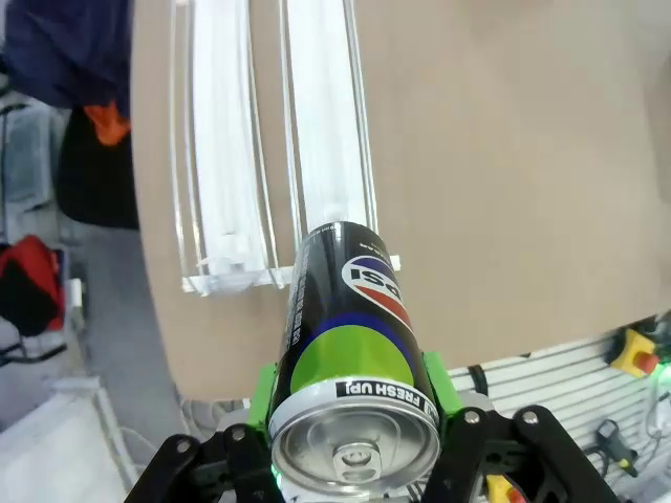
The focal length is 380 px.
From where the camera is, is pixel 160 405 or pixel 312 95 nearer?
pixel 312 95

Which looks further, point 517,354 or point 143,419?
point 143,419

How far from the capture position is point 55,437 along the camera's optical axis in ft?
3.44

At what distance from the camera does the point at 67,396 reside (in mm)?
1322

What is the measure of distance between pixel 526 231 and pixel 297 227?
27.6 cm

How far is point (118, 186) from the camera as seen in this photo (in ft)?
2.87

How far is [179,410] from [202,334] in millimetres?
1190

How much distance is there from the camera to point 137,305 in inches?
52.44

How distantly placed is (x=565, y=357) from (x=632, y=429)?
1.083ft

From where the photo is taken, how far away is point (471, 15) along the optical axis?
0.38 meters

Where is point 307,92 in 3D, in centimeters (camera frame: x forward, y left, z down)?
(38.7, 3.9, -19.8)

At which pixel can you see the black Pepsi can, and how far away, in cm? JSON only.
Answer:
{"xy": [352, 346], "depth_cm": 12.4}

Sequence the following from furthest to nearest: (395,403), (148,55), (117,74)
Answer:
(117,74) → (148,55) → (395,403)

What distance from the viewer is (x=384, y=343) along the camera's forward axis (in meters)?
0.13

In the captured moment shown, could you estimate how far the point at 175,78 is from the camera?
380 mm

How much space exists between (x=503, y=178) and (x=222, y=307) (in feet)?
1.20

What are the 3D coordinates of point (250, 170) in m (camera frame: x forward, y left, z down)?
(0.398, 0.102, -0.111)

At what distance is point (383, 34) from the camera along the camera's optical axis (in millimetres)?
383
